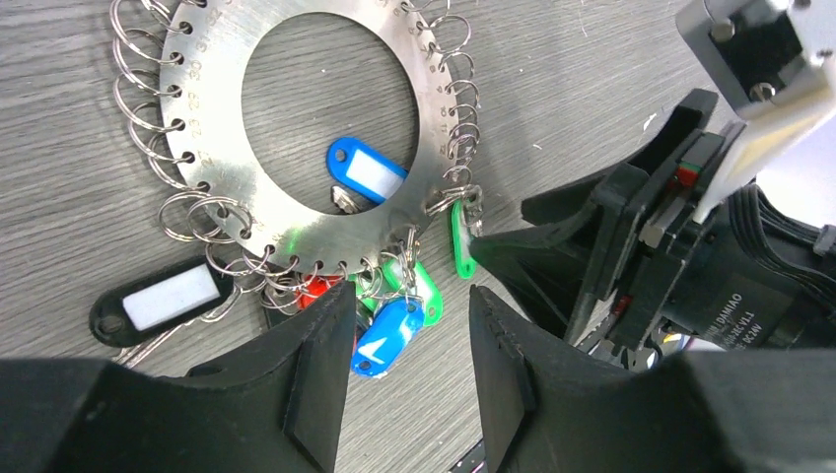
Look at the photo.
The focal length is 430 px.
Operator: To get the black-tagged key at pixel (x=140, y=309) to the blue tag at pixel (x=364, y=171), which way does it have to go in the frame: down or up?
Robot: up
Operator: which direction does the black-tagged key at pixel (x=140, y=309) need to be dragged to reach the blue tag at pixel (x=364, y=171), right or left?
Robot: right
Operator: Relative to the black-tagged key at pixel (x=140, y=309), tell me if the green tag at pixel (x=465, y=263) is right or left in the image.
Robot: right
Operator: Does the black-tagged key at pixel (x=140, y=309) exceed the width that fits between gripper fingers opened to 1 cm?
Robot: yes
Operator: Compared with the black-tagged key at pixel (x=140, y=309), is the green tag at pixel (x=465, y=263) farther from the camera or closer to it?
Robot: farther
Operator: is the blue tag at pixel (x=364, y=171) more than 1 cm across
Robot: yes
